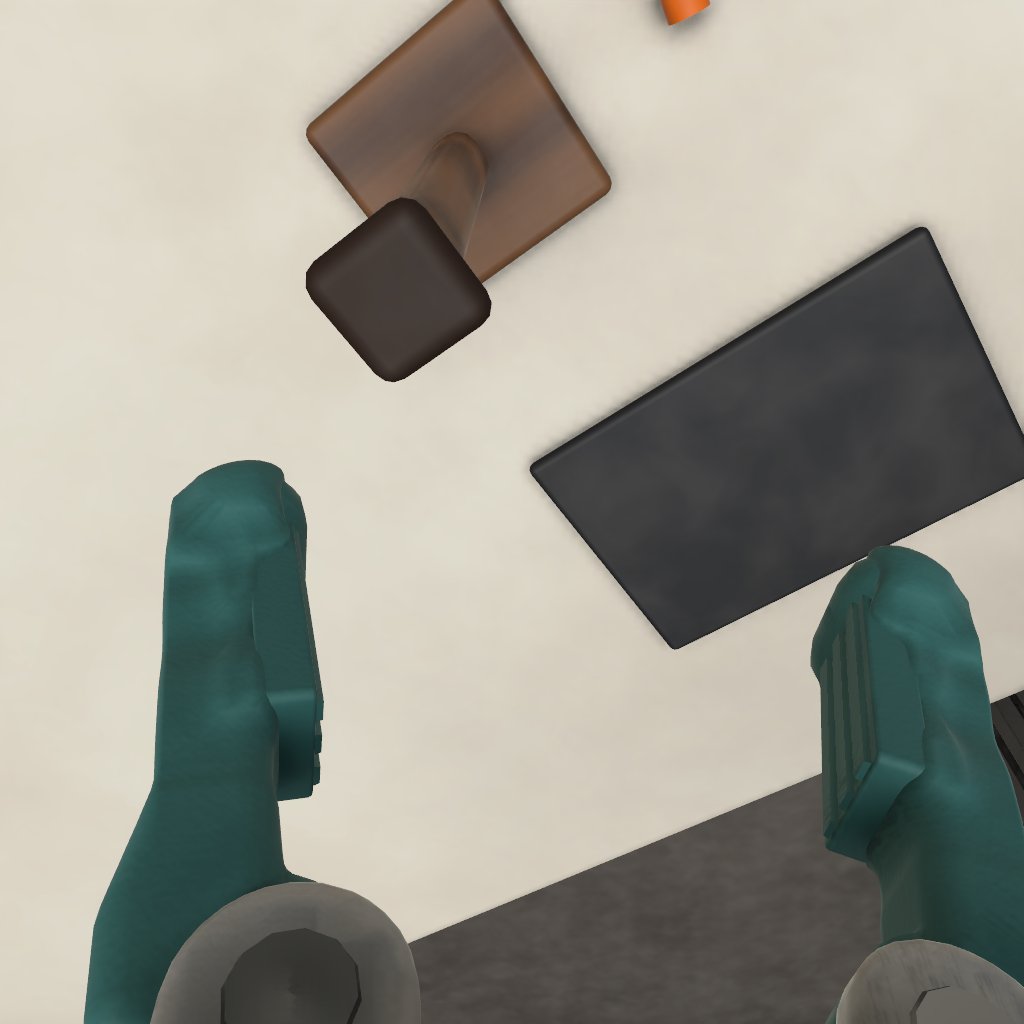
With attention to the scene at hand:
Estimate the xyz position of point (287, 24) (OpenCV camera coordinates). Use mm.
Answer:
(-85, -184, 325)

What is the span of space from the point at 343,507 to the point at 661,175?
0.22 meters

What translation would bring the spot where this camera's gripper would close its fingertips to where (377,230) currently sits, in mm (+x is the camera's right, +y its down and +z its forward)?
(-37, -68, 64)

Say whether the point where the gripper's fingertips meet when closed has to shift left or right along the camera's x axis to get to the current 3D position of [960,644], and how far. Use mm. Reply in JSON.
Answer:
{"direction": "right", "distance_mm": 47}

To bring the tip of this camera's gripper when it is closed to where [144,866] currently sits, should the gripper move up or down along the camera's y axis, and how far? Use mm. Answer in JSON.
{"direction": "down", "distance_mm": 20}

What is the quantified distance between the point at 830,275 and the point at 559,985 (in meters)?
2.21

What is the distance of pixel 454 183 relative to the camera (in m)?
0.26

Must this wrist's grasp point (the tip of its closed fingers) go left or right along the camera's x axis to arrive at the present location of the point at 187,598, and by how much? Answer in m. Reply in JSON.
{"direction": "left", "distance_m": 0.044}

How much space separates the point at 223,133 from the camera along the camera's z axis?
34.6cm

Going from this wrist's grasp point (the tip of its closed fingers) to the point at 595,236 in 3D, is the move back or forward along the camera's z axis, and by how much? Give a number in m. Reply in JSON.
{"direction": "forward", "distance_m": 0.240}

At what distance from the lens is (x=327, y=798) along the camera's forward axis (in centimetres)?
55.6

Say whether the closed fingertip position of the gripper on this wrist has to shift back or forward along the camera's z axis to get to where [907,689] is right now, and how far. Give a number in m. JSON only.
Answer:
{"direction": "back", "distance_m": 0.024}

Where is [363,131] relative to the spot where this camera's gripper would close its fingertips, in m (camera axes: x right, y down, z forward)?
(-0.066, -0.155, 0.212)

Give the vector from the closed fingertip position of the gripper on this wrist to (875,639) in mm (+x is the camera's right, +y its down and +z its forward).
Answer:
(36, 8, -17)

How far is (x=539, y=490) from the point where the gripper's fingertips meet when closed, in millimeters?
307

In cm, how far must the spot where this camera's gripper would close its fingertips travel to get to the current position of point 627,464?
29.4

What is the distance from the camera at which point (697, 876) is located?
6.287ft

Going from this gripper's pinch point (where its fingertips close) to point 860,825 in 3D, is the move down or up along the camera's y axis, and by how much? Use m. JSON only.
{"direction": "down", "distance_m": 0.027}

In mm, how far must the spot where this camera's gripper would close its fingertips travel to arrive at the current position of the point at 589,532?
311

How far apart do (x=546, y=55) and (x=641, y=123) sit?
0.04 metres
